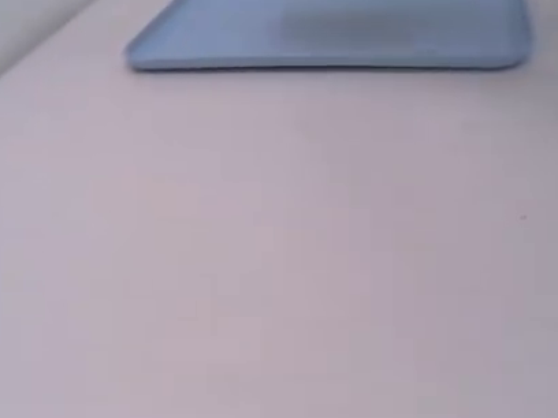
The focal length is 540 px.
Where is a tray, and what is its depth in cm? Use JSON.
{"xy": [404, 43], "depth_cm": 48.5}
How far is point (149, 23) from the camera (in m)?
0.586
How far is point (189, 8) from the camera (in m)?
0.627
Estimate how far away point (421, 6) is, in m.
0.546
